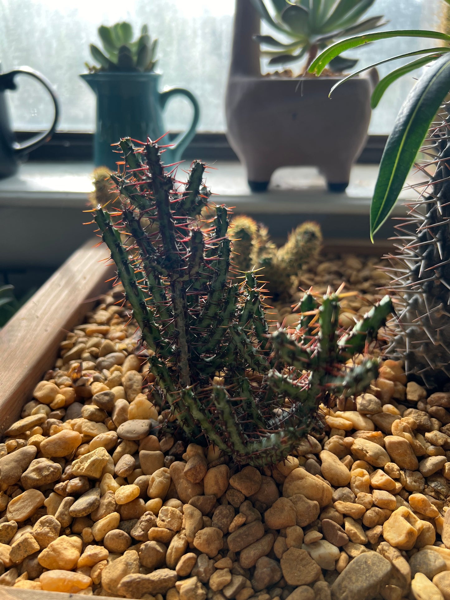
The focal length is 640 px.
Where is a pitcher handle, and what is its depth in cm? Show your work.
Location: (191, 129)
Edges: (179, 87), (180, 155)
Apparent size = sqrt((180 - 179)^2 + (155 - 87)^2) = 68 px
Real size ≈ 6.0 cm
Distance from the camera = focal length * real size / apparent size = 640 * 6.0 / 68 = 56.5 cm
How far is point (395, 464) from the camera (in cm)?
32.1
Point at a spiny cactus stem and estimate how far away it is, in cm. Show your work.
Location: (130, 285)
Edges: (98, 207), (167, 356)
Apparent size = sqrt((167 - 98)^2 + (356 - 207)^2) = 164 px
Real size ≈ 7.6 cm
Distance from the camera = focal length * real size / apparent size = 640 * 7.6 / 164 = 29.7 cm
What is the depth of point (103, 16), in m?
0.634
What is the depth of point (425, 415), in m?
0.346
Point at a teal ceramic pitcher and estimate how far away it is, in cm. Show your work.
Location: (134, 114)
Edges: (81, 75), (195, 131)
Apparent size = sqrt((195 - 81)^2 + (131 - 75)^2) = 127 px
Real size ≈ 10.6 cm
Distance from the camera = focal length * real size / apparent size = 640 * 10.6 / 127 = 53.4 cm
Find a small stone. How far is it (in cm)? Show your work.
Location: (64, 581)
Edges: (39, 580), (91, 583)
Apparent size = sqrt((91 - 39)^2 + (583 - 580)^2) = 52 px
Real size ≈ 2.2 cm
Distance from the camera = focal length * real size / apparent size = 640 * 2.2 / 52 = 27.1 cm
